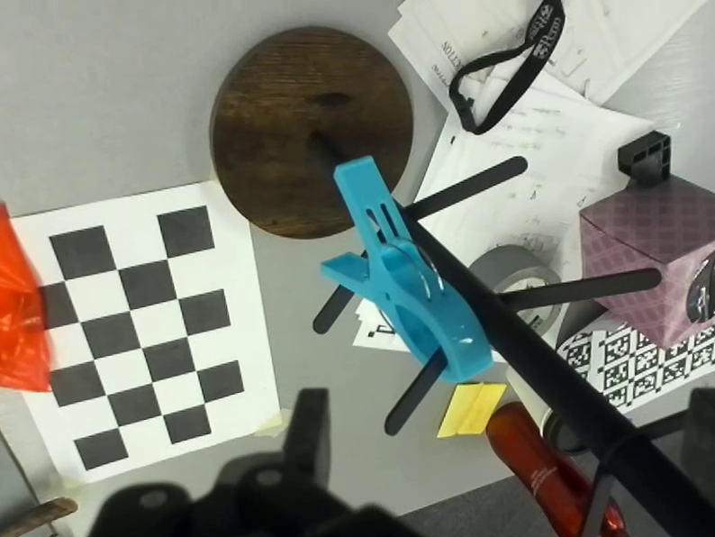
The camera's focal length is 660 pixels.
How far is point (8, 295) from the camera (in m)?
0.498
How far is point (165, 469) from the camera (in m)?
0.660
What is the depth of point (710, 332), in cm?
90.2
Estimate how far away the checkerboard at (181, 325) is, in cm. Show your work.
Real size ≈ 17.8 cm
Opposite edges: (51, 349), (262, 311)
Apparent size = √((262 − 51)² + (349 − 311)²) = 214 px
Distance = focal length × real size / apparent size = 660 × 17.8 / 214 = 54.9 cm
